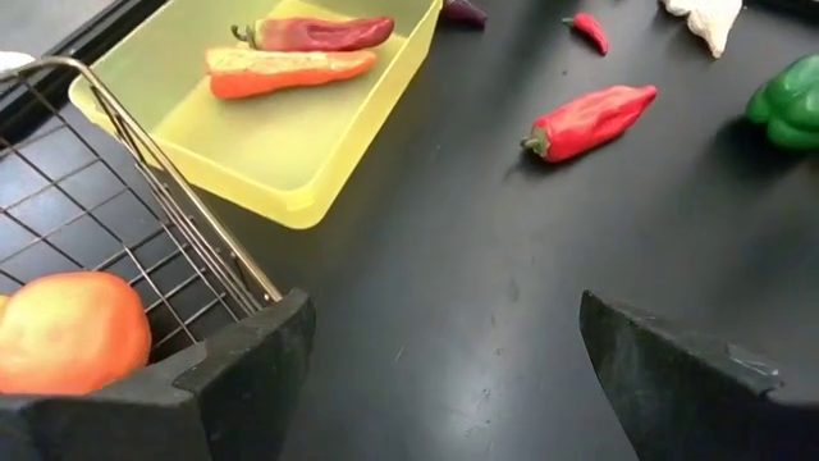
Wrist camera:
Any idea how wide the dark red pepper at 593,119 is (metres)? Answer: 0.041 m.
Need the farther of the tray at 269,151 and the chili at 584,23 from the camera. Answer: The chili.
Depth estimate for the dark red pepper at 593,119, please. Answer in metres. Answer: 0.345 m.
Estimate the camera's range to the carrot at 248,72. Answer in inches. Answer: 13.5 in.
